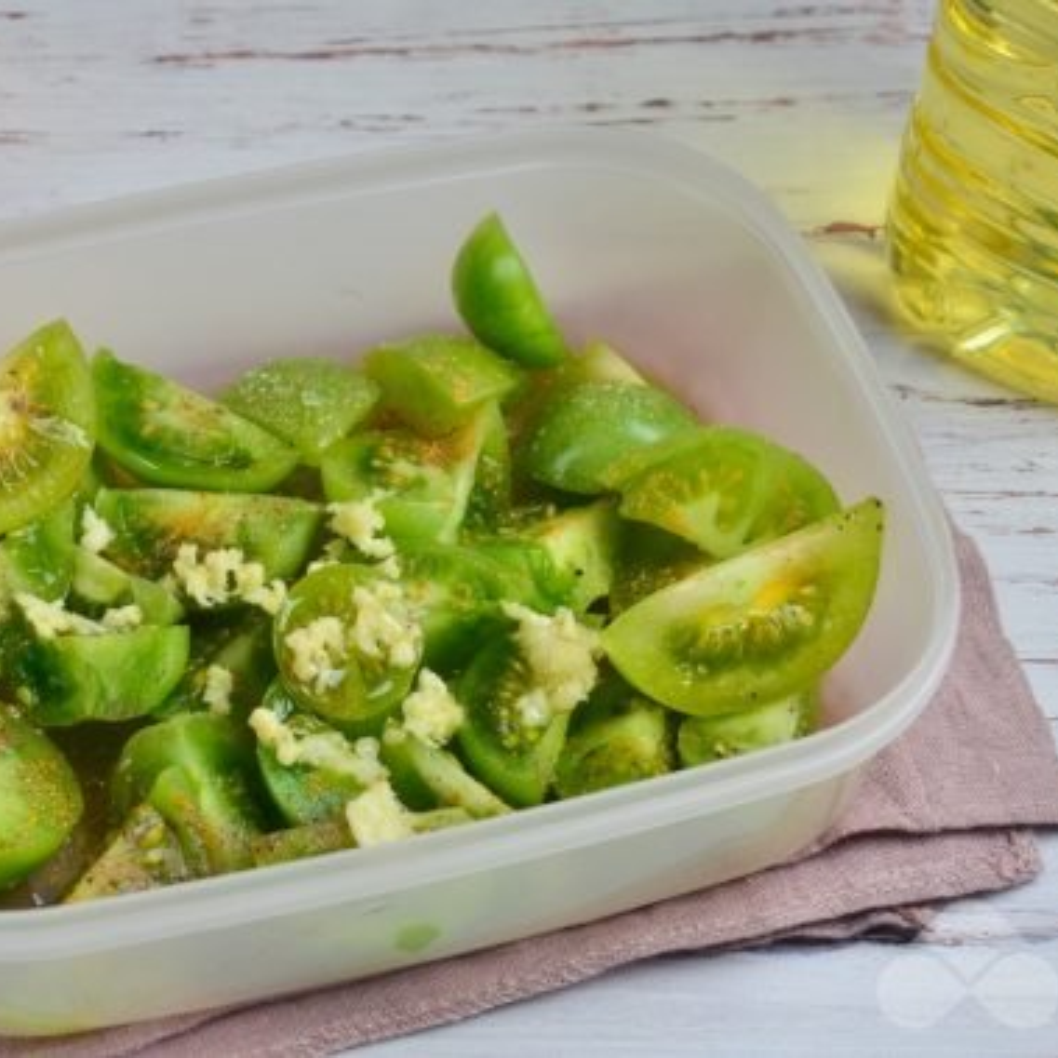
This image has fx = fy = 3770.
| depth of the container rim at 355,866 | 580 millimeters. |
| the plastic container at 325,300 depth from viewpoint | 696 millimeters. |
| Distance (the container rim at 355,866, the plastic container at 325,300) | 150 millimeters. |
| the surface at 18,548 z distance from camera | 637 millimeters. |
| the green tomato wedge at 755,618 depth | 621 millimeters. |
